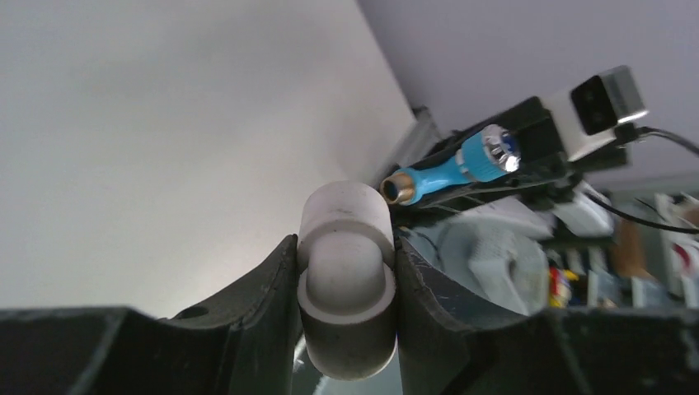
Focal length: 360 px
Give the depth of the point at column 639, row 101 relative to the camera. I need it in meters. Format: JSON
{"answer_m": 0.258}
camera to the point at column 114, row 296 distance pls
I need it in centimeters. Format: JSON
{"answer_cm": 34.5}
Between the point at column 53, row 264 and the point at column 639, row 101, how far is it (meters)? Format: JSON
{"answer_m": 0.500}
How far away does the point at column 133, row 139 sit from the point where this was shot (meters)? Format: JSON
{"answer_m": 0.374}
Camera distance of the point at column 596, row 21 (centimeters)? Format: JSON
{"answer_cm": 60.2}
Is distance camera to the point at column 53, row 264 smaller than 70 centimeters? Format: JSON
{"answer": true}
